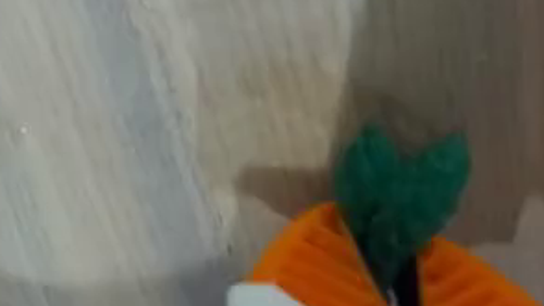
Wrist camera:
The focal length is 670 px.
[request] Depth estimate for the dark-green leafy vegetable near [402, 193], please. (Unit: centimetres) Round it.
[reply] 20 cm
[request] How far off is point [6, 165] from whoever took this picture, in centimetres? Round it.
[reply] 20 cm
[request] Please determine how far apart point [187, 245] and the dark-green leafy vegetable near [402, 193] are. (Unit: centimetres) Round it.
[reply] 7 cm
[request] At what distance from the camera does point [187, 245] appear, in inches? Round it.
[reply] 8 in
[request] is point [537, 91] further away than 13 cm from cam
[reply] yes
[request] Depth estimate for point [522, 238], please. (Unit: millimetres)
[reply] 206 mm
